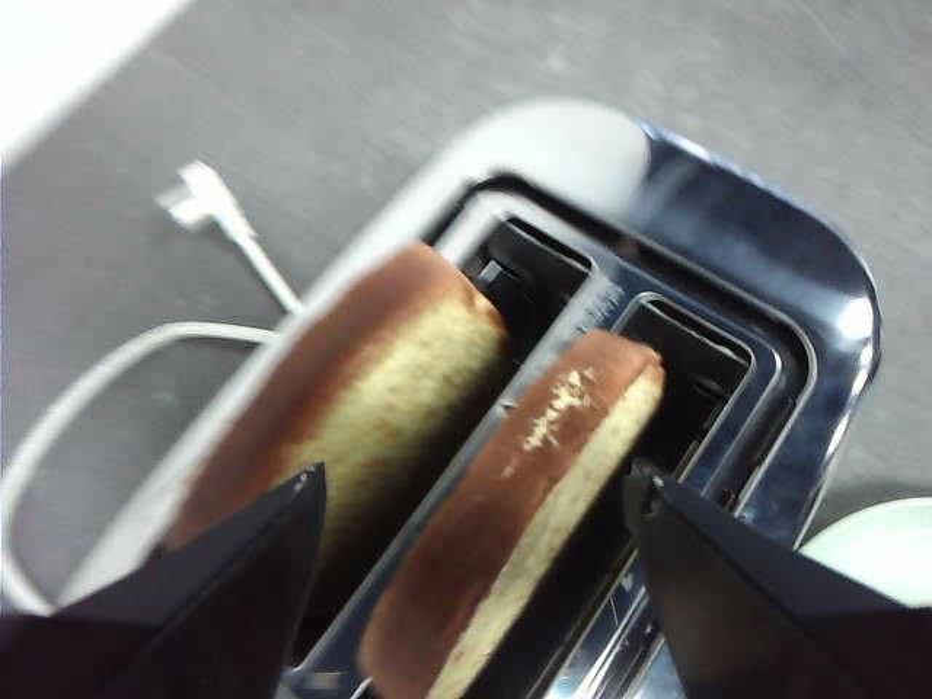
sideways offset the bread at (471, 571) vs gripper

1 millimeter left

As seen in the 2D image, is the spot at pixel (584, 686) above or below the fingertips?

below

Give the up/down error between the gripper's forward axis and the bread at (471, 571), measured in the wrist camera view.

16 millimeters down

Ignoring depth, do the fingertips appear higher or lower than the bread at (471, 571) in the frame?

higher

